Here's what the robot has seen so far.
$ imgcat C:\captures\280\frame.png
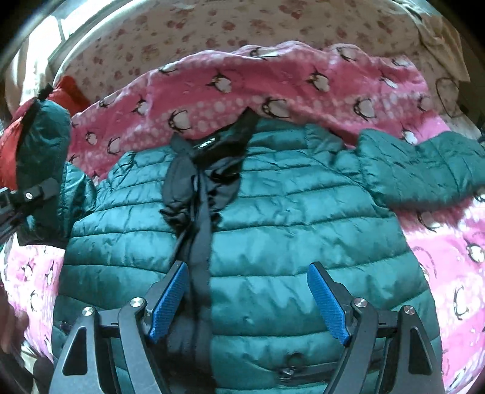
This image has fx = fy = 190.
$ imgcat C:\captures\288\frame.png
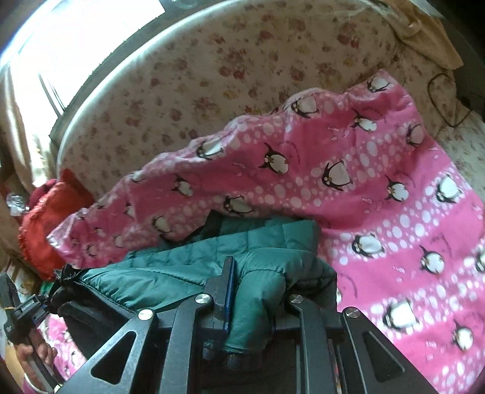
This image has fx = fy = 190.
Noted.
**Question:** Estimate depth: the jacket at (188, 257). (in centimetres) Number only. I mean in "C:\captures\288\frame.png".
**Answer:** 28.6

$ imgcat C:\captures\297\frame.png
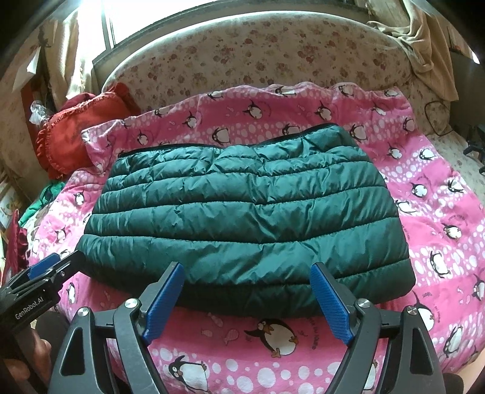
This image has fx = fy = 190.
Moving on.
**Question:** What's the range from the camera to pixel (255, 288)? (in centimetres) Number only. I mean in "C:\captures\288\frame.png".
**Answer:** 8.6

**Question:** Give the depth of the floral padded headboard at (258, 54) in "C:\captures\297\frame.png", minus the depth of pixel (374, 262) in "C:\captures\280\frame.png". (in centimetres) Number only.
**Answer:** 26.4

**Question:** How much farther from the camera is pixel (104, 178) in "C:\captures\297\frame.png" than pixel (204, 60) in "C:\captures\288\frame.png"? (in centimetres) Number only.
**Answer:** 20.7

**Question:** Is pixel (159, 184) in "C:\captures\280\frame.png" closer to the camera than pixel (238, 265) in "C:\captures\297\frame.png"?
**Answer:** no

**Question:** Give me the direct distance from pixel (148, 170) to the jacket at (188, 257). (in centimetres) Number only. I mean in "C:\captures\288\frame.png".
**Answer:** 19.7

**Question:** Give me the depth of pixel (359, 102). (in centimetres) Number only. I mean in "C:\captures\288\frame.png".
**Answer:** 23.9

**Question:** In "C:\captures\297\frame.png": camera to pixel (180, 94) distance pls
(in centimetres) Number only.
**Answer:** 48.1

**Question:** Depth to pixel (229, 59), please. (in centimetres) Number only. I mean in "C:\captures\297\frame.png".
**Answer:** 41.1

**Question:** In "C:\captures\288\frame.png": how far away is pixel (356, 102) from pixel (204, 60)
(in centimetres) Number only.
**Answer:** 29.7

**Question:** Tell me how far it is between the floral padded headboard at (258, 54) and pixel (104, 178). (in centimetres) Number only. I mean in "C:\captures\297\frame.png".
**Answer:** 60.9

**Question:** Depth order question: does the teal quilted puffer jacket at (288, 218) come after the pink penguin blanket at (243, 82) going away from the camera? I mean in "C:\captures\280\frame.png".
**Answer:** no

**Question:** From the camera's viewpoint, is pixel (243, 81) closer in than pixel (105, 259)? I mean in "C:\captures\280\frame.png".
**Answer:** no

